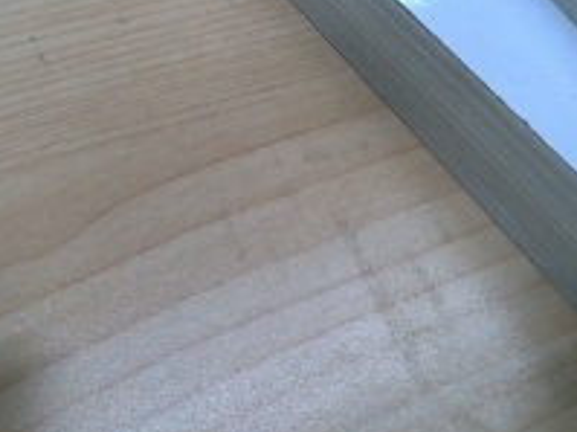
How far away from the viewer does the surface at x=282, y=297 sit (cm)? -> ~10.6 centimeters
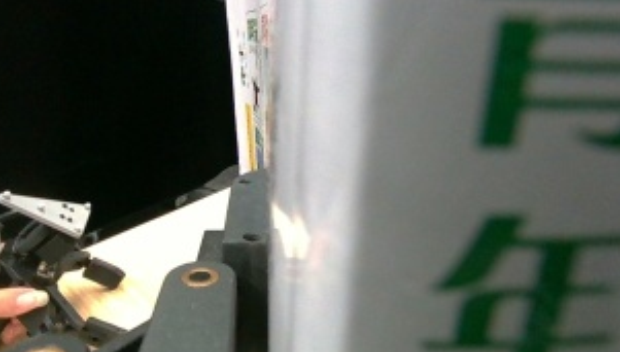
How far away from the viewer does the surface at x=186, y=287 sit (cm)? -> ~8.1 centimeters
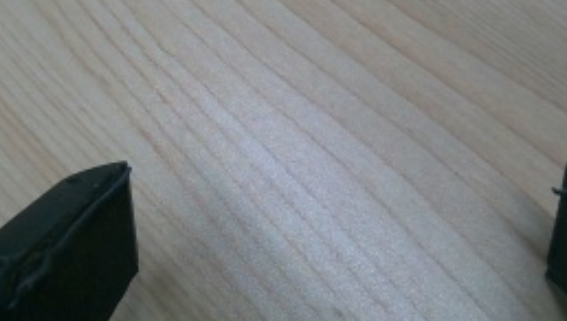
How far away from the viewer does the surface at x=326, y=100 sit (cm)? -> ~12.2 centimeters
